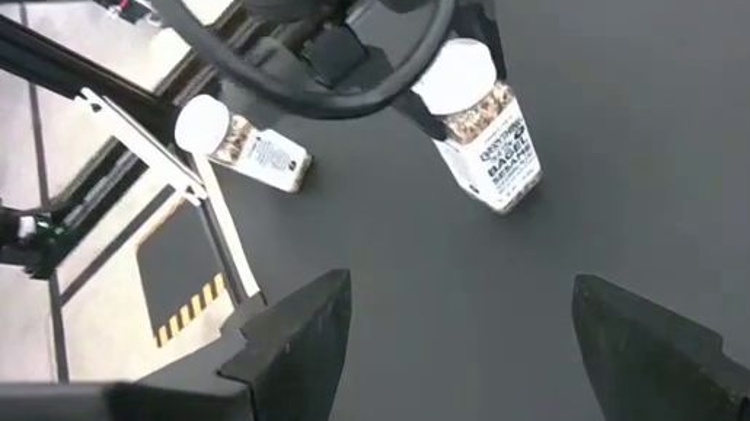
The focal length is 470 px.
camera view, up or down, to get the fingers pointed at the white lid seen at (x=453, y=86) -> up
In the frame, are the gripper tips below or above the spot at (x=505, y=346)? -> above
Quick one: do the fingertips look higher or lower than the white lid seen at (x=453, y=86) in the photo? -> lower
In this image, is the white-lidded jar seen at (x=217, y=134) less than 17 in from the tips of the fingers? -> yes
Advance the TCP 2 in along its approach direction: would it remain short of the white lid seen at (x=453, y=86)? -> yes
